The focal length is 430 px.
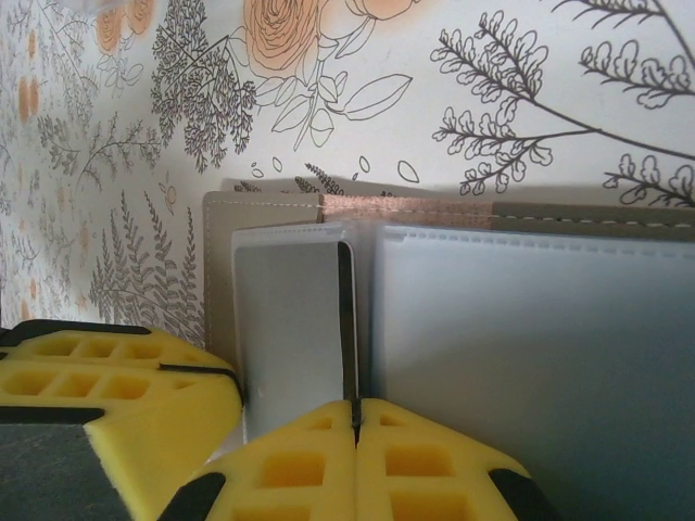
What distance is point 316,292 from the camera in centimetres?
10.9

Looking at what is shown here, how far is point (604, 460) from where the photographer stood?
0.068 metres

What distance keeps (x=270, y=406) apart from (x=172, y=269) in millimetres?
83

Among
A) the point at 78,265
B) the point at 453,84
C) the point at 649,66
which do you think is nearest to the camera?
the point at 649,66

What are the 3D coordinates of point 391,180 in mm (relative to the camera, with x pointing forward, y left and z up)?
(98, -9, 18)

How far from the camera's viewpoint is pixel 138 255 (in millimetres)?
204

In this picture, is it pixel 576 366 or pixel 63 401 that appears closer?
pixel 576 366

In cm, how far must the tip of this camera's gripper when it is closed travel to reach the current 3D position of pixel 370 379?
1.1

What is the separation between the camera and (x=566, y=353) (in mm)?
70

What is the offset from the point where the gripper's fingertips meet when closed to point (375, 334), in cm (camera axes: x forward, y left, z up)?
(0.5, -0.4, 1.8)

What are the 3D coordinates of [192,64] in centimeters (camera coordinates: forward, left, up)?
(15.8, 5.9, 7.3)

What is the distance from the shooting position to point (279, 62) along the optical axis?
0.123m

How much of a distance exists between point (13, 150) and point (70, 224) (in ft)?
0.645

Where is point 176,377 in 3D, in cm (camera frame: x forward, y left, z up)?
(12.0, 5.0, -3.3)

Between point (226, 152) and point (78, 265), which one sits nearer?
point (226, 152)

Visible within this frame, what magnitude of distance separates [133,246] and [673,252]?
213 mm

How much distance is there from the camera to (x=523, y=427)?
76mm

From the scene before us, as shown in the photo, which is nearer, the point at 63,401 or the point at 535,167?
the point at 535,167

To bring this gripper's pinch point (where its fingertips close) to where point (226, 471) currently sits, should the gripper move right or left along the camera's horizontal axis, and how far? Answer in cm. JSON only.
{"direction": "left", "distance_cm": 2.0}

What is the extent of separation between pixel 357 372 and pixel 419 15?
81mm

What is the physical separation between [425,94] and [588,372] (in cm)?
6.2

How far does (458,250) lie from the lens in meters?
0.082

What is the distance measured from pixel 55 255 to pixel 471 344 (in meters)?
0.337

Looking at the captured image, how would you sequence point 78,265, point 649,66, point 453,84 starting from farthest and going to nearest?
point 78,265 → point 453,84 → point 649,66

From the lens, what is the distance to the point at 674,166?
62 mm

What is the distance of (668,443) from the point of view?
6.2 cm

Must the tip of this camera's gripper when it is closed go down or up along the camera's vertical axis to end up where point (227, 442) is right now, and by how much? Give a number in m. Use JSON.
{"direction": "down", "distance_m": 0.026}
